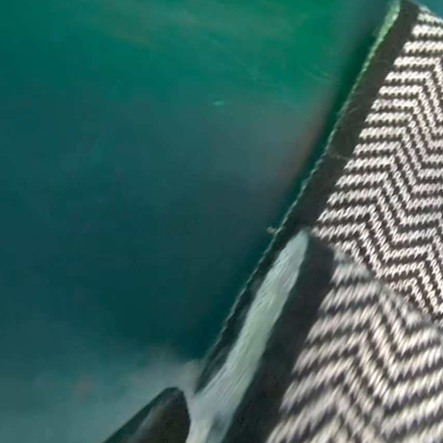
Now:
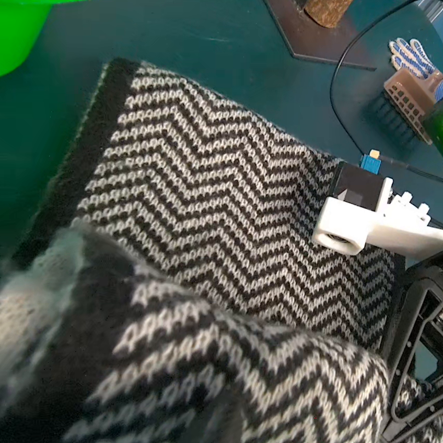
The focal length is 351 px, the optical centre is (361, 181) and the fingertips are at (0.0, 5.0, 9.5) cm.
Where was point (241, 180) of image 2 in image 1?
out of view
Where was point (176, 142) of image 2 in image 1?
[430, 93]
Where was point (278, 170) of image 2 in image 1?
out of view
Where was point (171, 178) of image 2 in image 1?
[421, 126]
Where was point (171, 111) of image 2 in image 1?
[434, 62]
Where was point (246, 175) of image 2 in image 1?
out of view
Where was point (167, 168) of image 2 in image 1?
[420, 116]
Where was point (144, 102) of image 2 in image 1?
[417, 49]
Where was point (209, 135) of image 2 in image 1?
out of view
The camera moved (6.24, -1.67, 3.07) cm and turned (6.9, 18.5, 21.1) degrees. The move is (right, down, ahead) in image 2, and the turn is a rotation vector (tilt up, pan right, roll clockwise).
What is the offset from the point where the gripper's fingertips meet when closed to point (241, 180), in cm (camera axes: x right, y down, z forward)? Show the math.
Same point in image 1: out of view, so can't triangulate
Depth ≈ 22.3 cm
Right of the camera = (x - centre x) × depth / focal length = (241 - 361) × 22.3 / 351 = -7.6 cm
Down from the camera = (y - centre y) × depth / focal length = (180 - 181) × 22.3 / 351 = -0.1 cm
Offset = (right, down, depth) - fingertips = (-7.6, -0.1, 22.3) - (0.0, 5.0, 9.5) = (-7.6, -5.1, 12.8) cm
Would the fingertips close on that exact spot? no
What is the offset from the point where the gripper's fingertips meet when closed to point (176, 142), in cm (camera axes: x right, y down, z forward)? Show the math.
Same point in image 1: (430, 93)
Lens distortion: small
With the camera's turn undone = (430, 93) rotated by (-6.9, -18.5, -21.1) degrees = (290, 138)
Disparity in x = 290 - 176 = 114 px
Pixels from centre = 290 - 361 = -71 px
Depth = (focal length × move right - pixels from centre × move ahead) / disparity = (351 × 6.24 - (-71) × 3.07) / 114 = (2190.24 - (-217.97)) / 114 = 2408.21 / 114 = 21.1 cm
Right of the camera = (x - centre x) × depth / focal length = (176 - 361) × 21.1 / 351 = -11.1 cm
Down from the camera = (y - centre y) × depth / focal length = (142 - 181) × 21.1 / 351 = -2.3 cm
Offset = (right, down, depth) - fingertips = (-11.1, -2.3, 21.1) - (0.0, 5.0, 9.5) = (-11.1, -7.3, 11.6) cm
Would the fingertips close on that exact spot? no
